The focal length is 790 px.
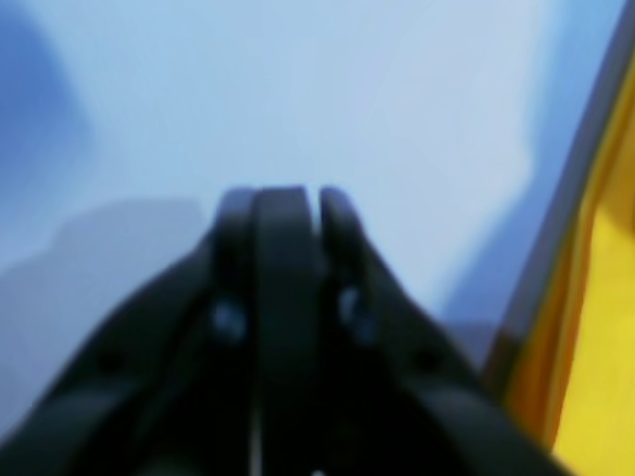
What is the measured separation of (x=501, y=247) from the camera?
0.16 meters

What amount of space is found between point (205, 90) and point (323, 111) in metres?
0.02

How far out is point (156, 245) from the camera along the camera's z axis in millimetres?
163

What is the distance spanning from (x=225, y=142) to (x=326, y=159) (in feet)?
0.07

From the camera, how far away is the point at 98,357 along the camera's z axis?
84mm

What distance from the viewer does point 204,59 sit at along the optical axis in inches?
6.15

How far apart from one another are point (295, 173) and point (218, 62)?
26mm

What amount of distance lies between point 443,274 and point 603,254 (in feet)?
0.10

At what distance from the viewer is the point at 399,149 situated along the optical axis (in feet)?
0.52

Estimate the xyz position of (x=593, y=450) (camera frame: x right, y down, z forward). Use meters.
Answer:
(0.059, 0.046, 0.168)

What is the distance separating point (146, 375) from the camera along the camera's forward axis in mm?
81

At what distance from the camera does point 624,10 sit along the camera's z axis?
0.15 meters

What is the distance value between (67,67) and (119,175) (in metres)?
0.02

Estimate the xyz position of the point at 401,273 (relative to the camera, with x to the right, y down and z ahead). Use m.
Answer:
(0.017, 0.008, 0.162)

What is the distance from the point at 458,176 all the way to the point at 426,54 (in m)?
0.03

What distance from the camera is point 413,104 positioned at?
0.514 ft

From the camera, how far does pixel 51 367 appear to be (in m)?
0.17

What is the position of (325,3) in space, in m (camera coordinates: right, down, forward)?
(0.001, -0.045, 0.154)
